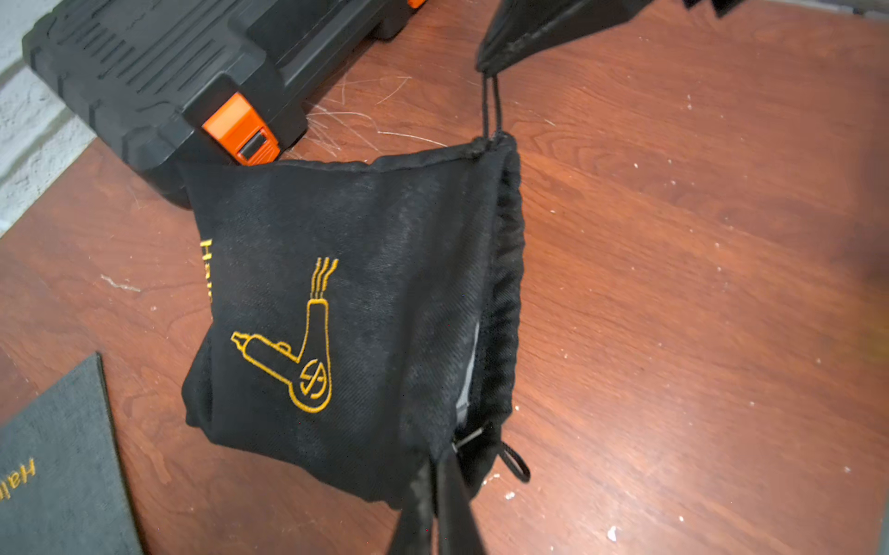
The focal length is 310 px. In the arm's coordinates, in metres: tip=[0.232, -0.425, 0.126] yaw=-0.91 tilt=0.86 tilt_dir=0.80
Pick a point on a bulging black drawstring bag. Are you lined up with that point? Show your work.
Bulging black drawstring bag: at (297, 376)
Spot straight below the gripper: (465, 440)
Offset right in the picture ≈ -0.087 m
Offset up in the picture ≈ 0.032 m
Picture right, in the arm's axes = (cos(yaw), sin(yaw)) = (cos(-0.91), sin(-0.91)) = (0.614, -0.790)
Picture up, in the arm's axes = (-sin(yaw), cos(yaw)) = (0.790, 0.614)
Move = offset right × picture right + offset up × picture up = -0.087 × (0.614, -0.790) + 0.032 × (0.790, 0.614) = (-0.028, 0.088) m
New position = tip + move = (0.232, -0.425) + (-0.028, 0.088) = (0.204, -0.337) m
Length of the move = √((-0.028)² + 0.088²) = 0.092 m
Lined up (within 0.02 m)? 0.092 ≥ 0.02, so no
